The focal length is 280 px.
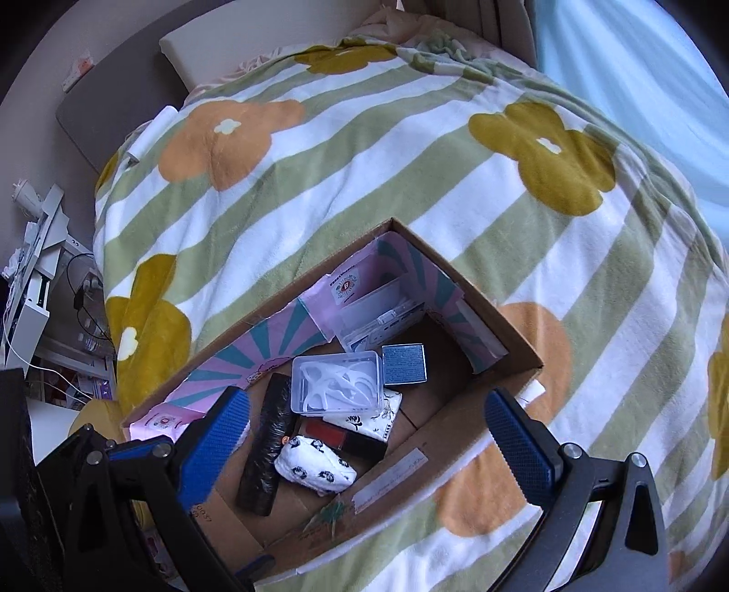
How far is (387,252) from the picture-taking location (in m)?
0.23

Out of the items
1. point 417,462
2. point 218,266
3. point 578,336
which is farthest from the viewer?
point 218,266

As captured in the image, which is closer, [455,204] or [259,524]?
[259,524]

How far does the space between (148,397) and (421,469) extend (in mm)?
211

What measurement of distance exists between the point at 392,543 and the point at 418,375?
0.18 m

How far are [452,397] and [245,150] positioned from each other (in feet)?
1.38

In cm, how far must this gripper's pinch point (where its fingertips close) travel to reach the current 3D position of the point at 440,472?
7.0

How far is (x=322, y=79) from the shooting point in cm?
42.4

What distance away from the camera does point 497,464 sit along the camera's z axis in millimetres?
223

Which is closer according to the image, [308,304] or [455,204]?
[308,304]

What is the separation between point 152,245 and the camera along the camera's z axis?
0.32 meters

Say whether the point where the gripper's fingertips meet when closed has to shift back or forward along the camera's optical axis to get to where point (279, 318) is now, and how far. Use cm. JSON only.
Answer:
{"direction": "forward", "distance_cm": 7.0}

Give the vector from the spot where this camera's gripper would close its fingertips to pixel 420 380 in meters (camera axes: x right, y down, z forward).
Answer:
(0.043, 0.019, 0.086)

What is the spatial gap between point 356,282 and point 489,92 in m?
0.48

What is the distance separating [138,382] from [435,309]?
35.0 cm

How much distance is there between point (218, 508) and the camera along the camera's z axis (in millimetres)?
192

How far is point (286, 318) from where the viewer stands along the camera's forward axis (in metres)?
0.20

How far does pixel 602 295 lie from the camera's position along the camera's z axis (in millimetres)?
233

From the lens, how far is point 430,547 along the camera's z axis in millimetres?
199

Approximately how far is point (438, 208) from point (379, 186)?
0.253 ft

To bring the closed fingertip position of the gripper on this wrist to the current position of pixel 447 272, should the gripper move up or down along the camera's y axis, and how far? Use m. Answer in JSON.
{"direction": "up", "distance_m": 0.063}

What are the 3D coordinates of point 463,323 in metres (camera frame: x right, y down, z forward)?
(0.077, 0.010, 0.209)

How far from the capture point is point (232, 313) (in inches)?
11.34

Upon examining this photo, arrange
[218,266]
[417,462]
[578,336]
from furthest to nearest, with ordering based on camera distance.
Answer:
[218,266] → [578,336] → [417,462]

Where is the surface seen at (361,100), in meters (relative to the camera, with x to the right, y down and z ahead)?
(-0.005, -0.362, 0.385)

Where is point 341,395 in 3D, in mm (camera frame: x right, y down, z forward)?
(-20, 71, 227)

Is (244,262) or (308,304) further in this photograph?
(244,262)
